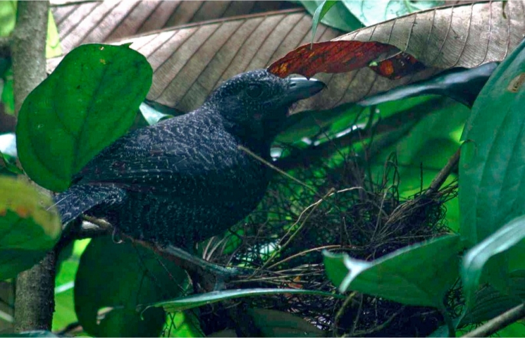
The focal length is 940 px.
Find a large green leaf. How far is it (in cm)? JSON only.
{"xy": [79, 111], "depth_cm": 54.4}
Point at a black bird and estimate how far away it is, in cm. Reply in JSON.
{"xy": [189, 164], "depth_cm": 62.3}
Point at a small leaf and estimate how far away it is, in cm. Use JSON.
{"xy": [227, 296], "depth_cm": 48.2}
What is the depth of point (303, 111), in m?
0.705
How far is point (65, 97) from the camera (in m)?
0.538
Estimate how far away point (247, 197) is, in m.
0.653
